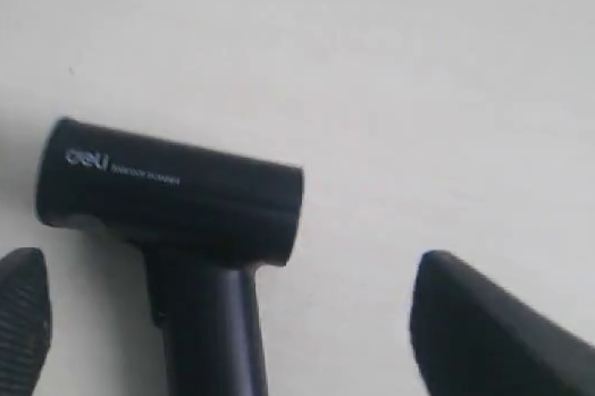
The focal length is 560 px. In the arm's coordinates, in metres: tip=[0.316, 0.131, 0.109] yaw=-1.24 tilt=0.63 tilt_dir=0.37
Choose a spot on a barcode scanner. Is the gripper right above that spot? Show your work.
Barcode scanner: at (173, 196)
Where the gripper would land: (229, 287)
Gap right in the picture ≈ -0.022 m
Gap up in the picture ≈ 0.032 m
Picture right, in the arm's axes = (cos(yaw), sin(yaw)) = (cos(-1.24), sin(-1.24)) = (0.325, -0.946)
Picture up, in the arm's axes = (-sin(yaw), cos(yaw)) = (0.946, 0.325)
Move = gap right × picture right + gap up × picture up = -0.022 × (0.325, -0.946) + 0.032 × (0.946, 0.325) = (0.023, 0.031) m
New position = tip + move = (0.316, 0.131) + (0.023, 0.031) = (0.339, 0.162) m
Length of the move = √(0.023² + 0.031²) = 0.039 m
Lined up (within 0.02 m)? 0.039 ≥ 0.02, so no
